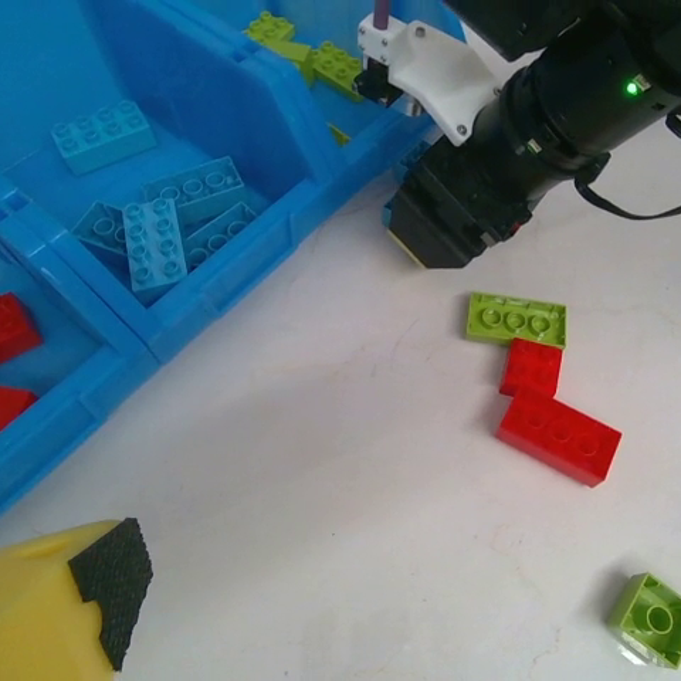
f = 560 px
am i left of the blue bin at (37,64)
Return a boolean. False
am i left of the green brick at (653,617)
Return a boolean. True
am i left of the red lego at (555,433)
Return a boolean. True
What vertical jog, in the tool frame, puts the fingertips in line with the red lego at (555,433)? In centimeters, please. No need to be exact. For the arm to point straight at the red lego at (555,433), its up/down shift in the gripper frame is 11 centimeters down.
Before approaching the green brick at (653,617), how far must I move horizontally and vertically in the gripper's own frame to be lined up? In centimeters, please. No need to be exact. Move 12 centimeters to the right and 17 centimeters down.
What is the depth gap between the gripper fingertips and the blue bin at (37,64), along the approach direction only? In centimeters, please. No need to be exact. Close to 35 centimeters.
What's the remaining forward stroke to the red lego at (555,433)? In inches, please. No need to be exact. 8 inches.
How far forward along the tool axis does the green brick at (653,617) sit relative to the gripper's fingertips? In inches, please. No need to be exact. 5 inches in the pointing direction.
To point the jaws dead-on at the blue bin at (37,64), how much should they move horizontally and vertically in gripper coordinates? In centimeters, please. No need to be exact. The in-plane displacement from the gripper axis to the blue bin at (37,64) amounts to 26 centimeters to the left and 8 centimeters up.
